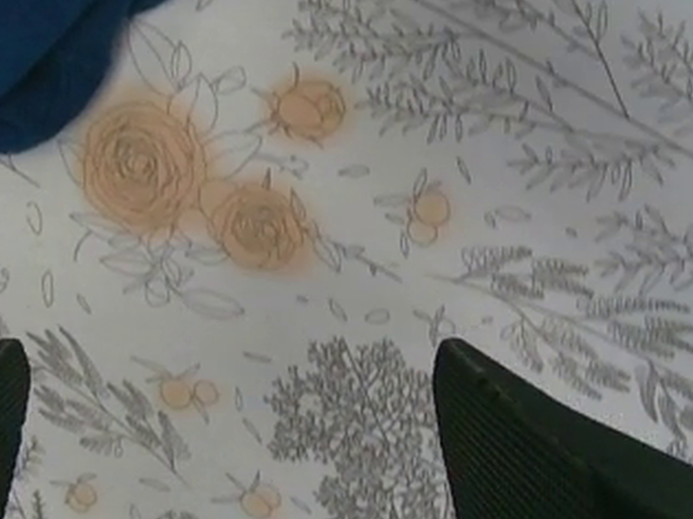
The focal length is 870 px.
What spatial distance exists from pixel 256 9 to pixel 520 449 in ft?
0.549

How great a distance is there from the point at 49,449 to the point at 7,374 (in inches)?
7.32

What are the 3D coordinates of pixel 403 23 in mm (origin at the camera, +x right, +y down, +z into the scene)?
(15, -63, 235)

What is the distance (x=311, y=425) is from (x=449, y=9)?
0.441 ft

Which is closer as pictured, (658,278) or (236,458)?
(658,278)

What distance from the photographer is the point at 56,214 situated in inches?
10.73

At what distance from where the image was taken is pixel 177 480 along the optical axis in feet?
0.977

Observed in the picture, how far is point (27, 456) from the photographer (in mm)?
308

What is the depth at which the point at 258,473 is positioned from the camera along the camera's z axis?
0.953 feet

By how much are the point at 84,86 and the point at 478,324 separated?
0.438ft

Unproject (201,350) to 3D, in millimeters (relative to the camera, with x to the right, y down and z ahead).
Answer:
(-47, 30, 279)

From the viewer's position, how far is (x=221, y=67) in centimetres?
24.7

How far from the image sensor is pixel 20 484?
0.312 m

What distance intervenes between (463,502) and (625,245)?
128 millimetres

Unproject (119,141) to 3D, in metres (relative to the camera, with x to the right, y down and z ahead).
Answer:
(-0.070, -0.036, 0.260)

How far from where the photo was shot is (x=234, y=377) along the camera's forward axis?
28.0 cm

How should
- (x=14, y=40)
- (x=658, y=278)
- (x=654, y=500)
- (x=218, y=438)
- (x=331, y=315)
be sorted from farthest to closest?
(x=218, y=438)
(x=331, y=315)
(x=658, y=278)
(x=14, y=40)
(x=654, y=500)

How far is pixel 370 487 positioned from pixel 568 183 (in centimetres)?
11.6

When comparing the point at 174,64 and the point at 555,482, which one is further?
the point at 174,64

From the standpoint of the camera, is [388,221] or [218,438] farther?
[218,438]

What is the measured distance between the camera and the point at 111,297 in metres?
0.279

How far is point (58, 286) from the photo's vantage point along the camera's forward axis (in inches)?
11.07

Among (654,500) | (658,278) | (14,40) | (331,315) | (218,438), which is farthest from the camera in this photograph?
(218,438)
